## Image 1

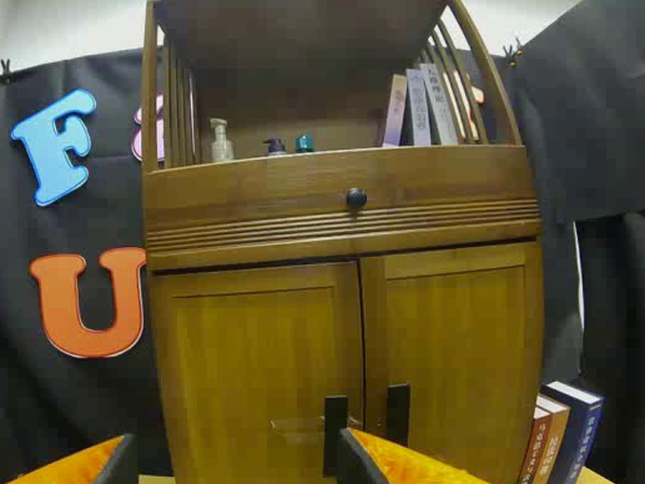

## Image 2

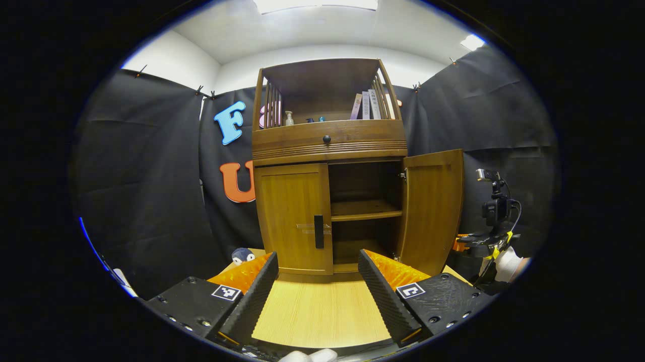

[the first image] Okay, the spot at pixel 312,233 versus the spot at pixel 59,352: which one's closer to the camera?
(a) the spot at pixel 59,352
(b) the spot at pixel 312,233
b
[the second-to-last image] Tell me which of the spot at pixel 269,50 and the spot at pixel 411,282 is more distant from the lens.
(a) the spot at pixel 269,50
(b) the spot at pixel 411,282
a
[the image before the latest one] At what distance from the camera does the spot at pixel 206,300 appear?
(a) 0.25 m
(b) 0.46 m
b
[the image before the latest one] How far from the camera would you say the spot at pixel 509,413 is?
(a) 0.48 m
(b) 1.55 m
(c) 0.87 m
a
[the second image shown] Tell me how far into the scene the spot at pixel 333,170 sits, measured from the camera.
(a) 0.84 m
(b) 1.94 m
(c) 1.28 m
a
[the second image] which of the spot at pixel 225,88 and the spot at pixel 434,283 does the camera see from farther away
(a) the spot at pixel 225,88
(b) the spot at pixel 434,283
a
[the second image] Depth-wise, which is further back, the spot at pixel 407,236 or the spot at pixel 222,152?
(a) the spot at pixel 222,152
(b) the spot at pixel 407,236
a
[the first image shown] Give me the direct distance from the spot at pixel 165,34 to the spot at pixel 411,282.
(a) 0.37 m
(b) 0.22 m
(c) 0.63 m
c
